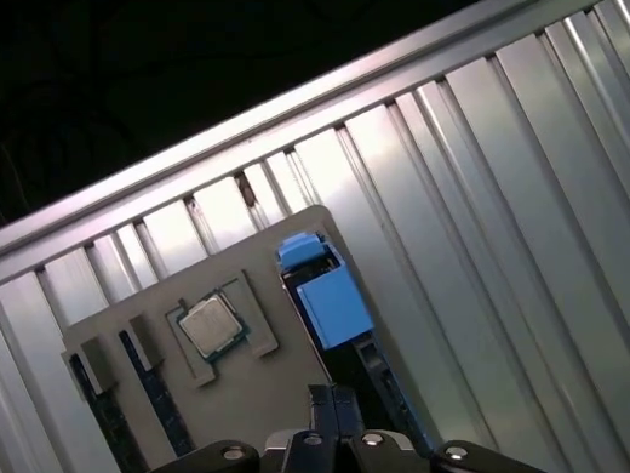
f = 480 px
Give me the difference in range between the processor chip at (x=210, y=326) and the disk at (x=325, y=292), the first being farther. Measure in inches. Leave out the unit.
5.4

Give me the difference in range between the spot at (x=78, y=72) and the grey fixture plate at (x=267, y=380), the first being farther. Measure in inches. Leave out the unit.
31.5

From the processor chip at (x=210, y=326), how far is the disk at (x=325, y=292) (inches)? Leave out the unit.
6.3

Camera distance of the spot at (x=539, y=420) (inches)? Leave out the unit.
13.4

